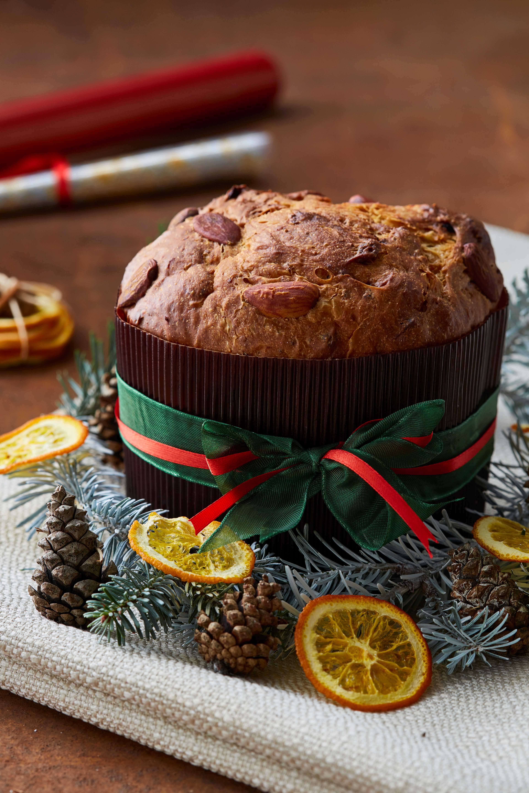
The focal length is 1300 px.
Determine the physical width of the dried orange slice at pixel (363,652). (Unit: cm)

Roughly 5.6 cm.

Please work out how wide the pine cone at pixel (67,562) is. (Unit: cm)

Roughly 3.1 cm.

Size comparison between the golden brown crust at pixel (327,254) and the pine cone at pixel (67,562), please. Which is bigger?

The golden brown crust.

